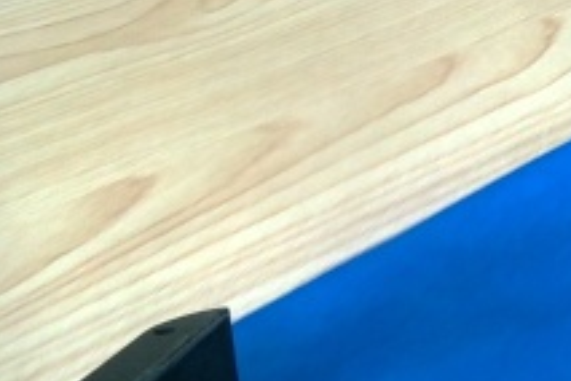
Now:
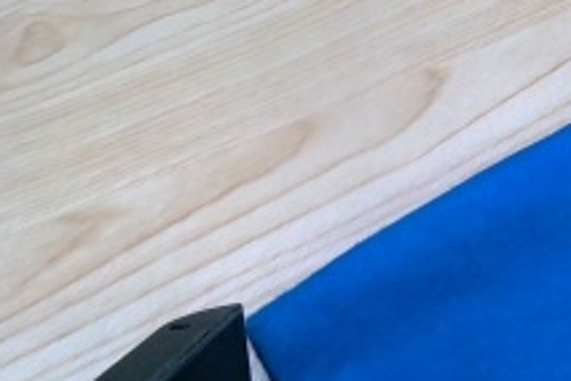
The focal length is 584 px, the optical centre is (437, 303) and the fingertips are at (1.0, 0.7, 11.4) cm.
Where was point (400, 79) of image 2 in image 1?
[523, 25]
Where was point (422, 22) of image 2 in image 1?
out of view
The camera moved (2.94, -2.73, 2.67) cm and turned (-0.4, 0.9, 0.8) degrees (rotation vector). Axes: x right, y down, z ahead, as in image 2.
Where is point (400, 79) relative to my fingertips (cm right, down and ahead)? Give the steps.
Match in image 1: (523, 25)
Lens distortion: small
With the camera's turn undone = (523, 25) rotated by (0.4, -0.9, -0.8) degrees = (510, 19)
Disparity in x = 510 − 400 = 110 px
Pixels from centre = 510 − 437 = 73 px
Depth = (focal length × move right − pixels from centre × move ahead) / disparity = (584 × 2.94 − 73 × 2.67) / 110 = (1716.96 − 194.91) / 110 = 1522.05 / 110 = 13.8 cm
Right of the camera = (x − centre x) × depth / focal length = (400 − 437) × 13.8 / 584 = -0.9 cm
Down from the camera = (y − centre y) × depth / focal length = (79 − 303) × 13.8 / 584 = -5.3 cm
Offset = (right, down, depth) − fingertips = (-0.9, -5.3, 13.8) − (1.0, 0.7, 11.4) = (-1.9, -6.0, 2.4) cm
Would the fingertips close on that exact spot? no
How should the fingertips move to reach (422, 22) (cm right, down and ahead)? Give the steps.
Match in image 1: out of view, so can't triangulate
Depth by eye ≈ 14.7 cm
Right of the camera = (x − centre x) × depth / focal length = (422 − 437) × 14.7 / 584 = -0.4 cm
Down from the camera = (y − centre y) × depth / focal length = (22 − 303) × 14.7 / 584 = -7.1 cm
Offset = (right, down, depth) − fingertips = (-0.4, -7.1, 14.7) − (1.0, 0.7, 11.4) = (-1.4, -7.8, 3.3) cm
Would the fingertips close on that exact spot? no
